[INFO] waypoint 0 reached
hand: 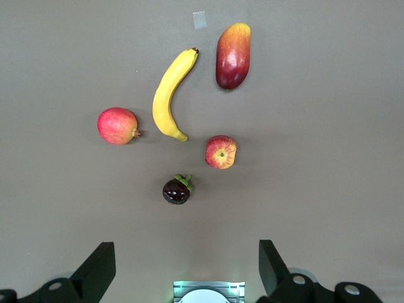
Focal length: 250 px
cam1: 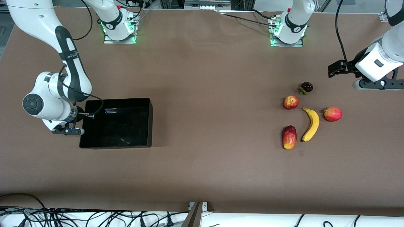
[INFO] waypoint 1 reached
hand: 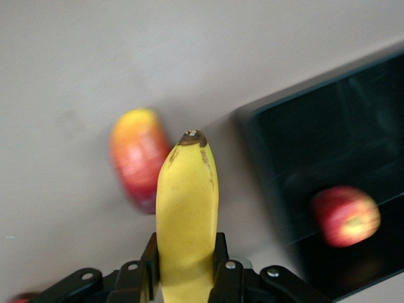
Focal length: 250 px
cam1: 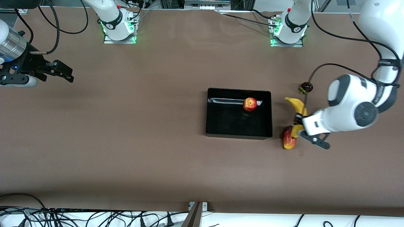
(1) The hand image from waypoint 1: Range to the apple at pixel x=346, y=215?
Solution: approx. 11.8 inches
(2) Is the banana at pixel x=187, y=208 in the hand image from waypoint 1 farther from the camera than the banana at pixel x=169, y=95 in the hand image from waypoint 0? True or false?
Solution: false
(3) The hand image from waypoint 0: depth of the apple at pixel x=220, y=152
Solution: approx. 19.6 inches
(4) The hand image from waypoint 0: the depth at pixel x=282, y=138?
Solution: approx. 21.3 inches
